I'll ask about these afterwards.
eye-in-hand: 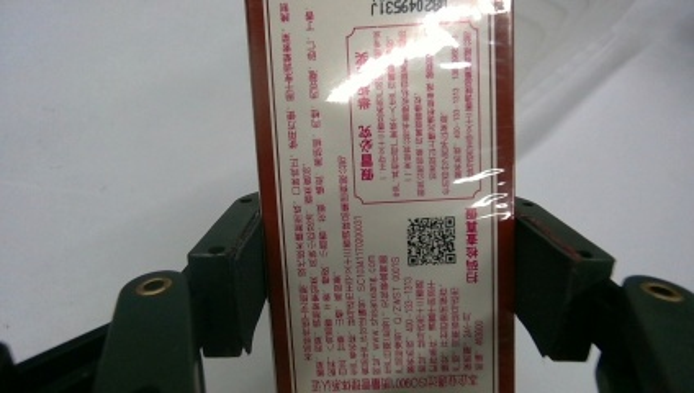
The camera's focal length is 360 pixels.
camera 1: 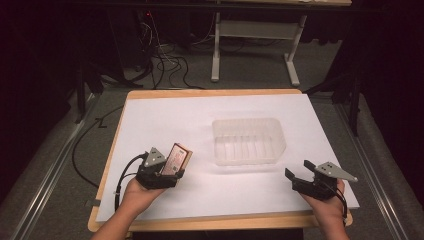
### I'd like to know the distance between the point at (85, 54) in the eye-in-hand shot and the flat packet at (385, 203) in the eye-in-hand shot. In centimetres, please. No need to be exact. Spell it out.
twenty-nine centimetres

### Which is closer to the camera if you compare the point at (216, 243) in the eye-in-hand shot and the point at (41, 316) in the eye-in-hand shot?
the point at (216, 243) in the eye-in-hand shot

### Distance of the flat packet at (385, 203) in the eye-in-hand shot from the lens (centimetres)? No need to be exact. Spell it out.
seven centimetres

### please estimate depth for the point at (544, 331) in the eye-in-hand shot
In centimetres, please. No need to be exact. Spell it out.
seven centimetres

